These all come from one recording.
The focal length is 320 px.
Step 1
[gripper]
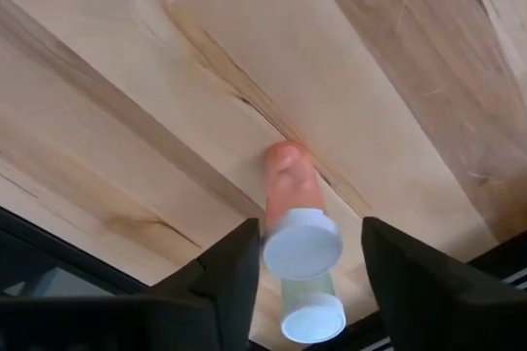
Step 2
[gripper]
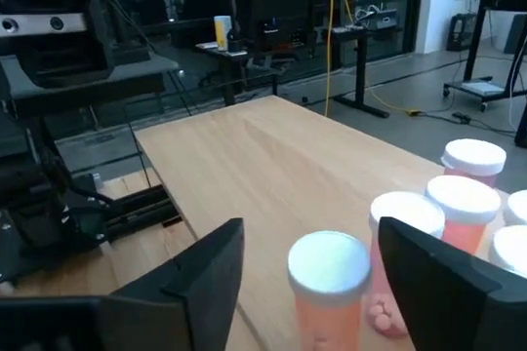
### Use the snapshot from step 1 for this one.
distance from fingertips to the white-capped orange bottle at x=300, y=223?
13 millimeters

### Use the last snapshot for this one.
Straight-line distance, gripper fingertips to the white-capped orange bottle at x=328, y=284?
21 millimeters

